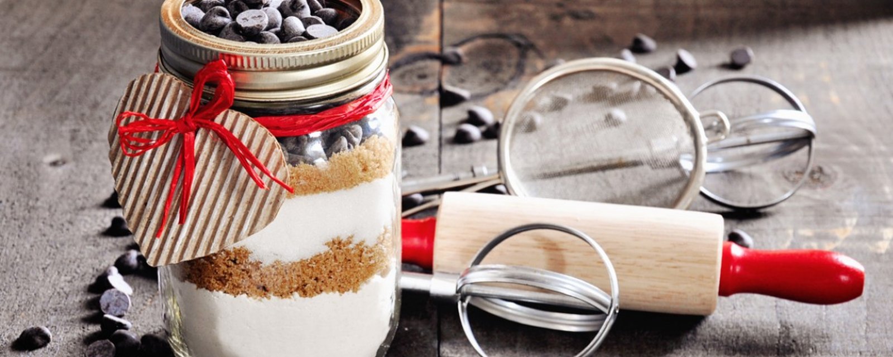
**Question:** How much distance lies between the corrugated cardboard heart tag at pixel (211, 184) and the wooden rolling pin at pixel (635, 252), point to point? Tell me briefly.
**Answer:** Around 0.184 m, point to point.

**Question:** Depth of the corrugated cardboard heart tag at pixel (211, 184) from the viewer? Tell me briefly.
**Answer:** 0.476 m, roughly.

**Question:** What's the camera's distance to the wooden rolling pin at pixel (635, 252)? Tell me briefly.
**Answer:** 0.569 m from the camera.

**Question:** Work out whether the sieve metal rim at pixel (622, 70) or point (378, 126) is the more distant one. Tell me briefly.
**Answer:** The sieve metal rim at pixel (622, 70), by depth.

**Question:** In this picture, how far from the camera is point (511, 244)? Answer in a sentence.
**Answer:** Its depth is about 0.573 m.

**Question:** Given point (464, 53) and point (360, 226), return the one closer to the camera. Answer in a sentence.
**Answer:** Point (360, 226) is the nearer one.

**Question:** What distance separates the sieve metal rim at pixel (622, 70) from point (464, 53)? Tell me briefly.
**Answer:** Roughly 0.206 m.

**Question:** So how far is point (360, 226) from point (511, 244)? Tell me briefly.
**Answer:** Around 0.091 m.

